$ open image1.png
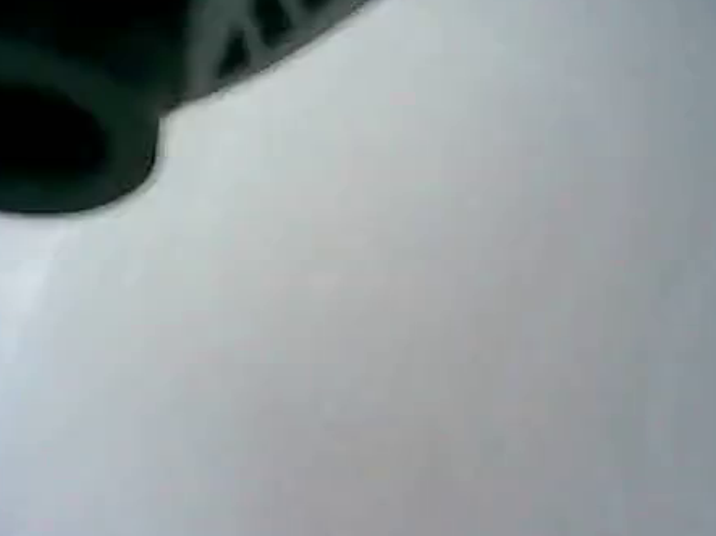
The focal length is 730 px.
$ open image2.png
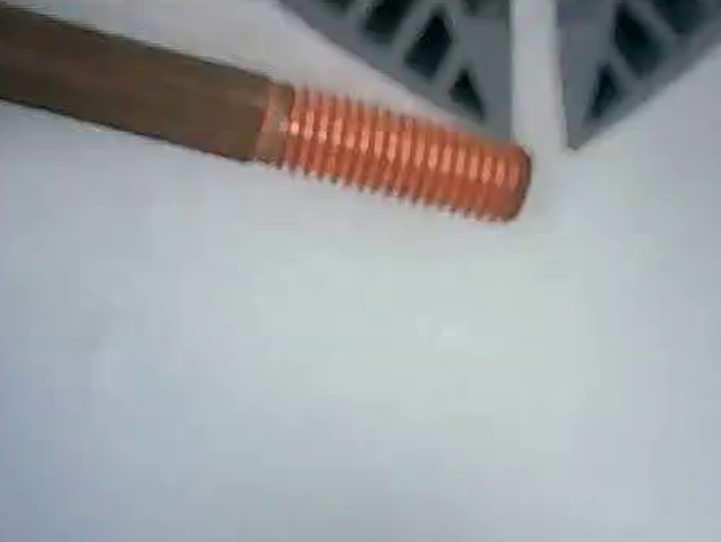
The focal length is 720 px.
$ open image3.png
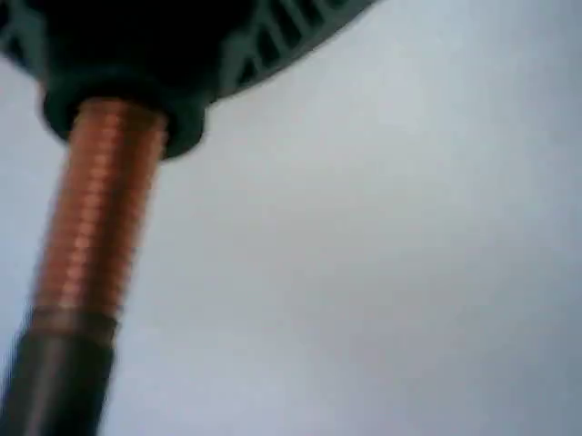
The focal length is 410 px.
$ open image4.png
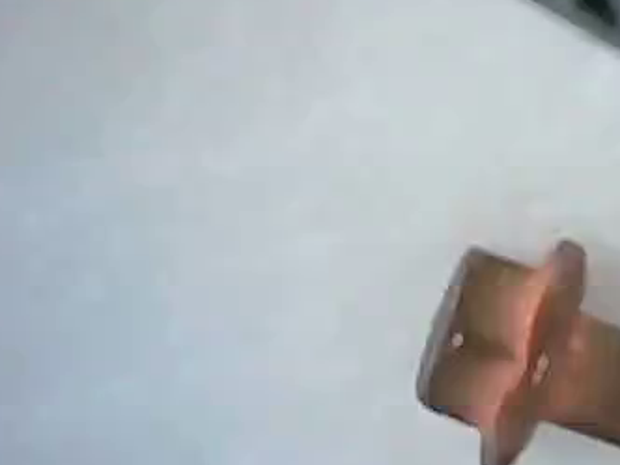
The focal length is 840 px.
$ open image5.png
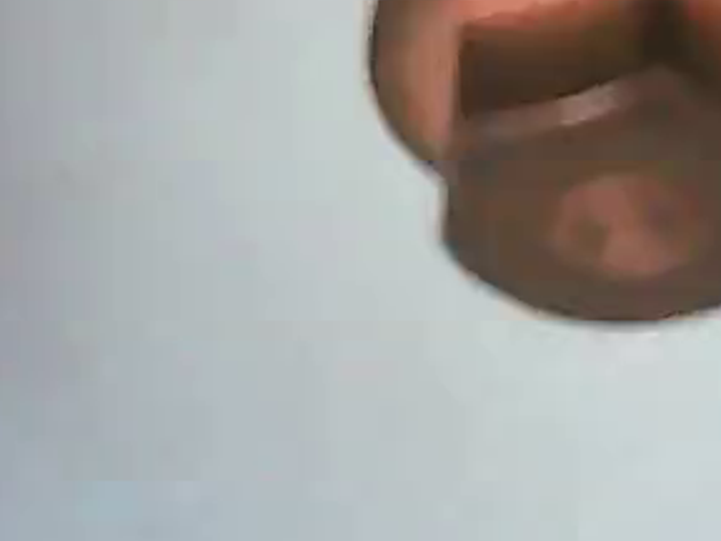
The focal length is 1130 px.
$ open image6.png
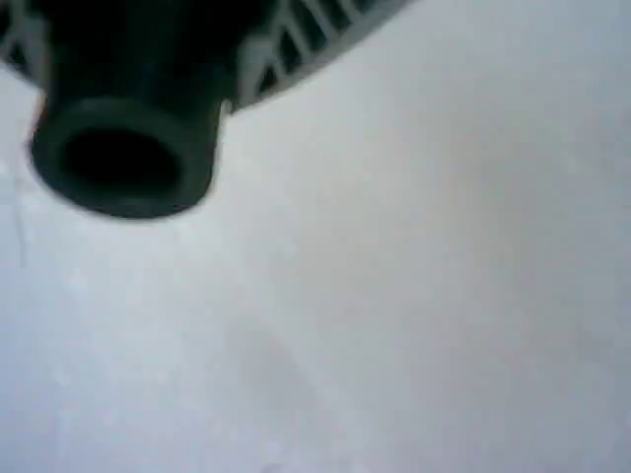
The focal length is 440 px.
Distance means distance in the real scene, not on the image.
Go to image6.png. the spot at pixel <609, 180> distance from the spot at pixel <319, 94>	4.9 inches
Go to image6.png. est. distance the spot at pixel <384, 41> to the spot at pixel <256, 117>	2.5 inches
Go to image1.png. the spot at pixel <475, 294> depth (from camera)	9.9 inches
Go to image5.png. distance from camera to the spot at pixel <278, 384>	13.1 inches
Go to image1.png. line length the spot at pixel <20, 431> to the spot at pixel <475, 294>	6.1 inches
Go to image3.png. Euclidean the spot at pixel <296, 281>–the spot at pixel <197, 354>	2.8 inches
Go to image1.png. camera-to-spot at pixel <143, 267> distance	9.3 inches
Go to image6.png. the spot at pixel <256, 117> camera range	7.8 inches
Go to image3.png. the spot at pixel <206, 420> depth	7.9 inches
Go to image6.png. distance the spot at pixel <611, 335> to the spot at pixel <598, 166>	3.0 inches
